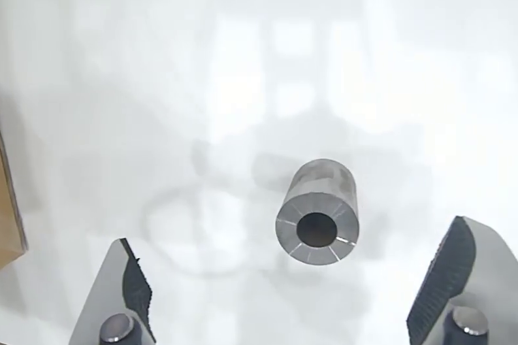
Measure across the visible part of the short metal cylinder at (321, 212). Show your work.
Real span ≈ 3.5 cm
Opposite edges: (278, 212), (357, 212)
Span in the image = 357 - 278 = 79 px
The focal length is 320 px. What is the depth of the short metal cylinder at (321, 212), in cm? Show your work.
Distance = focal length · real span / span in the image = 320 · 3.5 / 79 = 14.2 cm
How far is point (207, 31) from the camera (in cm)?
15.7
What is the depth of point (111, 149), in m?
0.194
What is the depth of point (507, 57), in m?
0.146
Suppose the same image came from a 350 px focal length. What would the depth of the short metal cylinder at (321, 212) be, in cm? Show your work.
Distance = focal length · real span / span in the image = 350 · 3.5 / 79 = 15.5 cm
